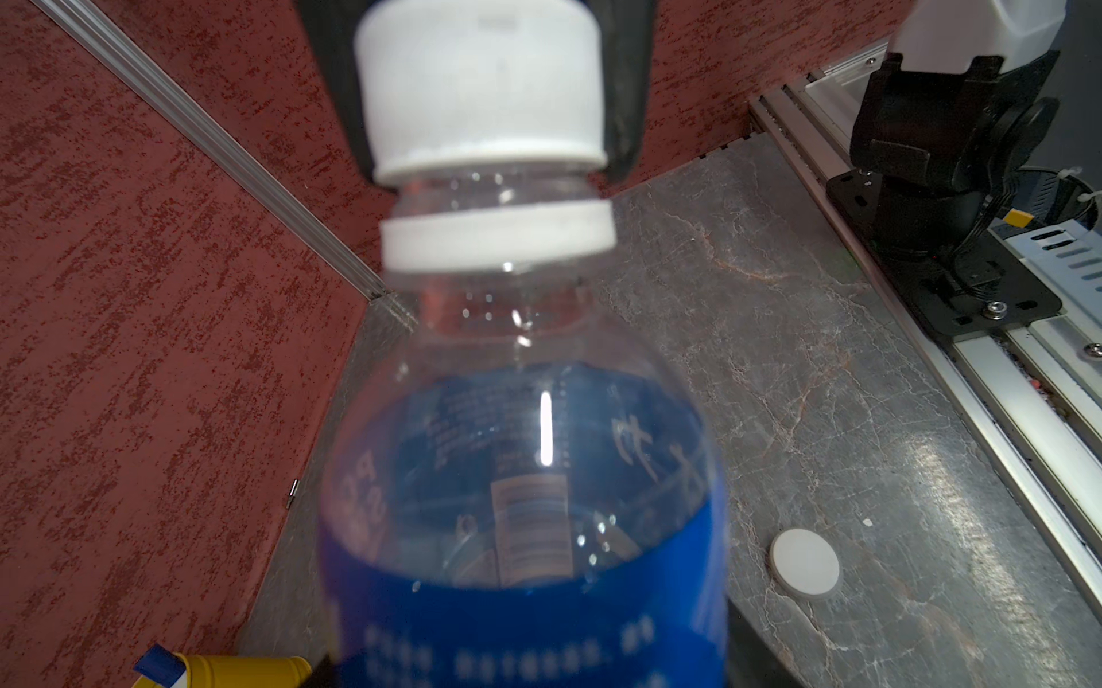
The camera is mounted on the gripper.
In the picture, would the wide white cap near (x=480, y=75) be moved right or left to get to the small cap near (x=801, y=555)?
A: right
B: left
A
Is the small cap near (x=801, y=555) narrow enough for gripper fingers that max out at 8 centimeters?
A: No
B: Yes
B
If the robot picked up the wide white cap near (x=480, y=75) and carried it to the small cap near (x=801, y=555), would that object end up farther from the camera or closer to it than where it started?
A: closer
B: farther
B
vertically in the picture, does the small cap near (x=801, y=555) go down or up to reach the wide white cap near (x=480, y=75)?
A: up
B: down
A
